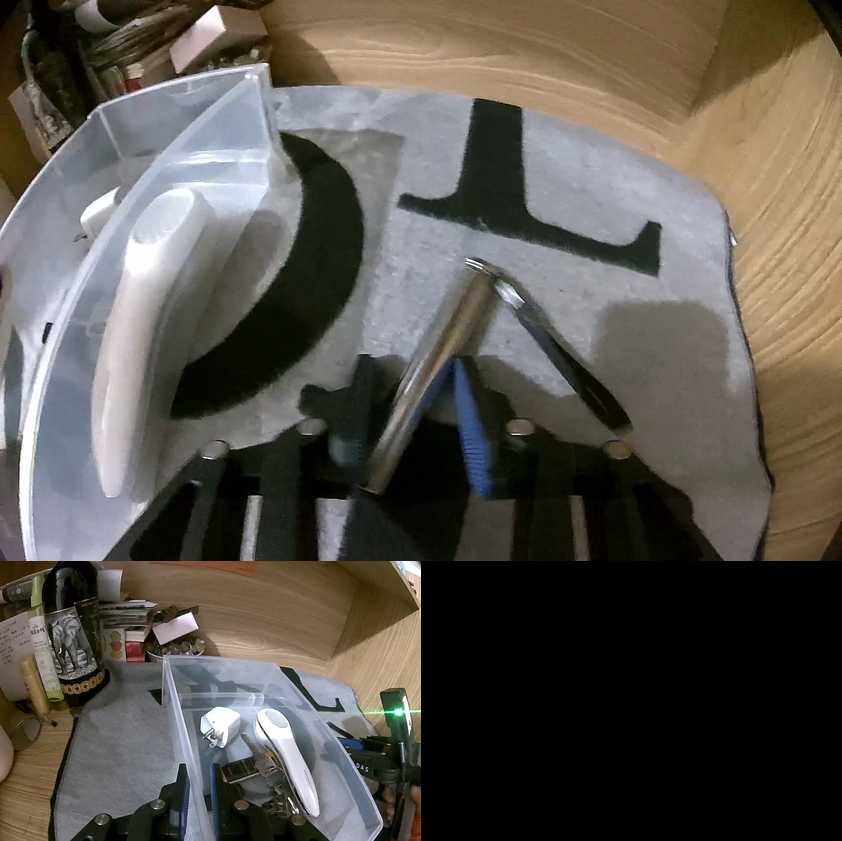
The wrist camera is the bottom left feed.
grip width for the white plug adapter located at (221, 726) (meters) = 0.05
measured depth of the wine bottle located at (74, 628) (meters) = 0.14
